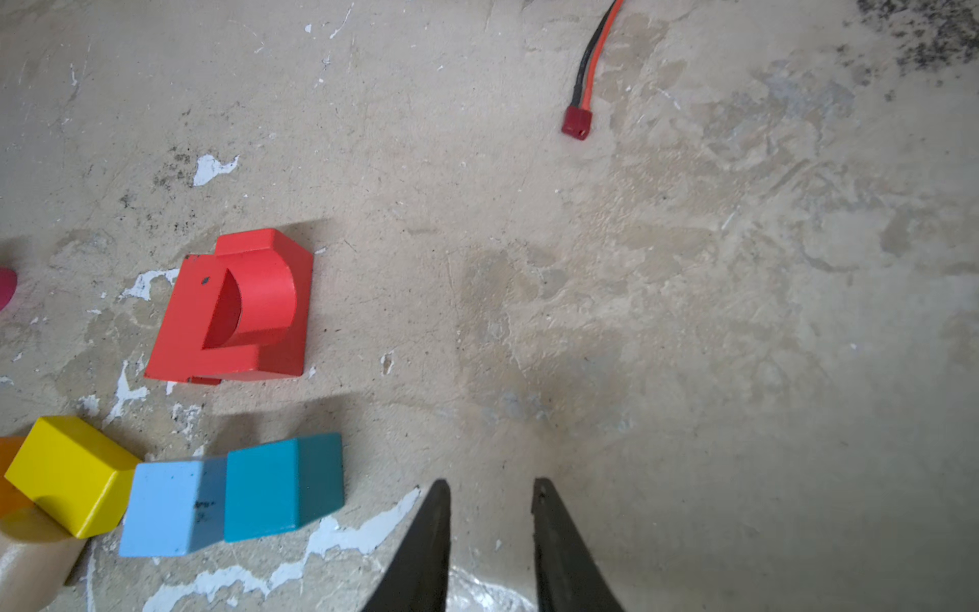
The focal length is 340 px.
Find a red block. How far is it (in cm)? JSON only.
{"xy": [232, 330], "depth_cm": 17.5}
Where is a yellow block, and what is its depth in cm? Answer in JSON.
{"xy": [83, 457], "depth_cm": 15.7}
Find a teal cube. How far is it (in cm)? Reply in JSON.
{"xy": [283, 491], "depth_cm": 12.2}
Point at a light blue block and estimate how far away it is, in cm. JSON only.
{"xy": [175, 515], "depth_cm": 12.6}
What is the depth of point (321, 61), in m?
0.222
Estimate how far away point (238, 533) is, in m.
0.121
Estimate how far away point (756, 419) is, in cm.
13.2
